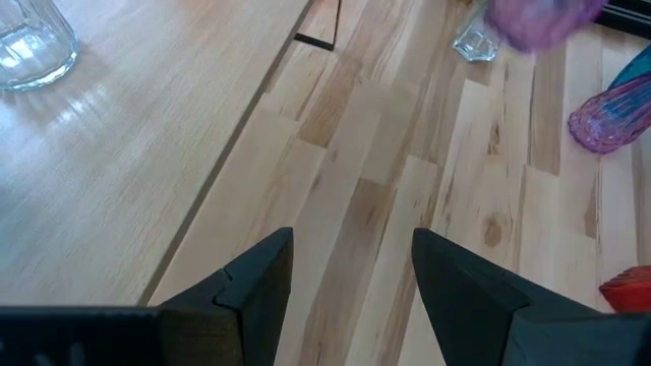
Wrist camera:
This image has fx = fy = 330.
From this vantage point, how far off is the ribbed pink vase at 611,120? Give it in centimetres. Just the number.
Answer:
37.7
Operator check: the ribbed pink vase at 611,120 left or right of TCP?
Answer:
right
